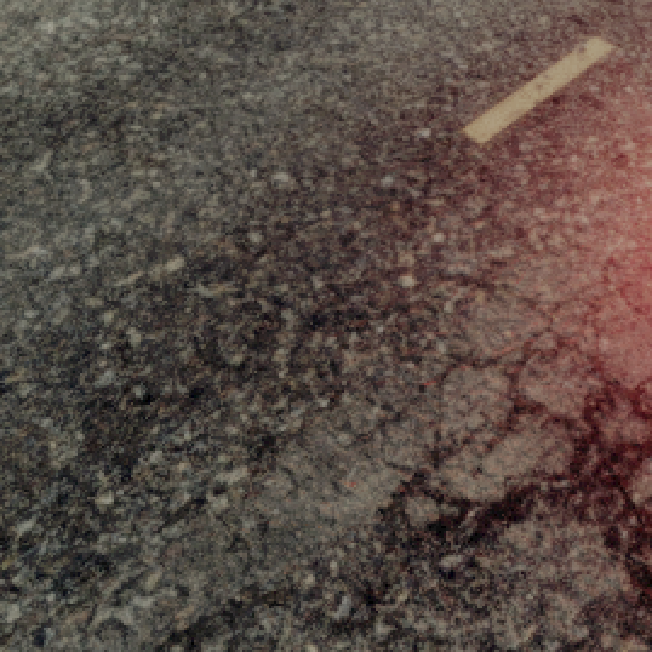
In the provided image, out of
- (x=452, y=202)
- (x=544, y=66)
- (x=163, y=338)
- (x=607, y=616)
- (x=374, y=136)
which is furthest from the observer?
(x=544, y=66)

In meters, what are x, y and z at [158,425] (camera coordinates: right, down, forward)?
(-0.77, 0.49, 3.77)

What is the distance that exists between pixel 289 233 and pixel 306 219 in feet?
0.48

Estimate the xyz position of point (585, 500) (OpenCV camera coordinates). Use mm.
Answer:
(1266, 851, 3562)

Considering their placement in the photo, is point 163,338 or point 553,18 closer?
point 163,338

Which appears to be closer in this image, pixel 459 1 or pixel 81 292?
pixel 81 292

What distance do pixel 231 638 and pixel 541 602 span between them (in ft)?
4.48

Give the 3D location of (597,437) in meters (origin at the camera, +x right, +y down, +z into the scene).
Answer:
(1.39, 0.57, 3.76)

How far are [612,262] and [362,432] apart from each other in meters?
1.86

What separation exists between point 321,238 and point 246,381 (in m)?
1.02

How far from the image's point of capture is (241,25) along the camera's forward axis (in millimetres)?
5661

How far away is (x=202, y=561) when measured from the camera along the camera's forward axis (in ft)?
11.1

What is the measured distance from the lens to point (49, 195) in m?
4.67

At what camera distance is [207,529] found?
346 cm

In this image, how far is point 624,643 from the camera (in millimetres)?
3174

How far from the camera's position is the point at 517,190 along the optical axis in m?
4.74

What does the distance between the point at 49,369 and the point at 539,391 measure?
2434 millimetres

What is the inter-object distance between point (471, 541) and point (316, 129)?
279cm

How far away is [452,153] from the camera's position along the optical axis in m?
4.91

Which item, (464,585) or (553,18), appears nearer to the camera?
(464,585)

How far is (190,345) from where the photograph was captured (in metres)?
4.05

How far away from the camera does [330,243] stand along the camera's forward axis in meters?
4.46

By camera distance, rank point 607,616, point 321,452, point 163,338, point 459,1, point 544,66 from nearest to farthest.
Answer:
1. point 607,616
2. point 321,452
3. point 163,338
4. point 544,66
5. point 459,1
